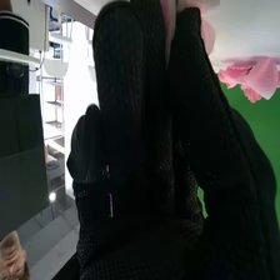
Of pixel column 60, row 174 and pixel column 85, row 100, the one sitting further away is pixel column 60, row 174.
Measured from the camera, the farther of pixel column 20, row 131 and pixel column 62, row 187 is pixel column 62, row 187.
Taking depth into account, pixel column 2, row 178 and pixel column 13, row 163 are 0.05 meters apart.
In camera coordinates, pixel column 60, row 265 has a depth of 2.35 meters.
